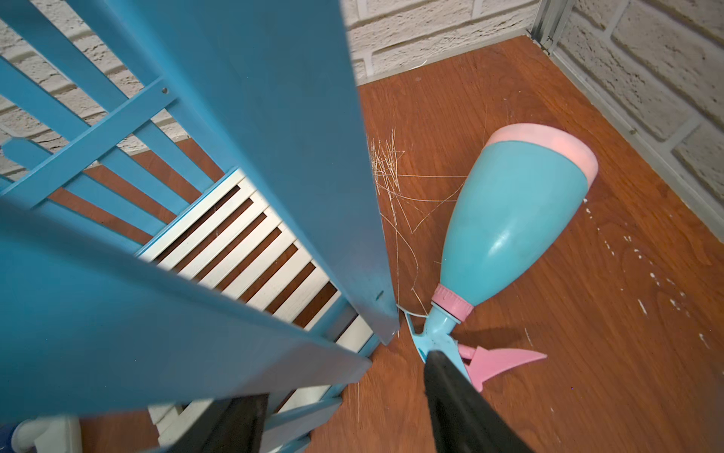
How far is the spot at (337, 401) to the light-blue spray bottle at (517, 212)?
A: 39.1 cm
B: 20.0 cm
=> B
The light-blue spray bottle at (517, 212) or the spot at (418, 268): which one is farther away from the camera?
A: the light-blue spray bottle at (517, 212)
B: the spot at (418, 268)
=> B
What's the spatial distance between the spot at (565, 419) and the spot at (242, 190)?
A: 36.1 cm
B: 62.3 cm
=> A
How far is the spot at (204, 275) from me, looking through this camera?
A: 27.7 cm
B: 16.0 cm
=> A
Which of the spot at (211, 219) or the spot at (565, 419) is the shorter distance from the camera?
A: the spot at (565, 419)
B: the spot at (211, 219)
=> A
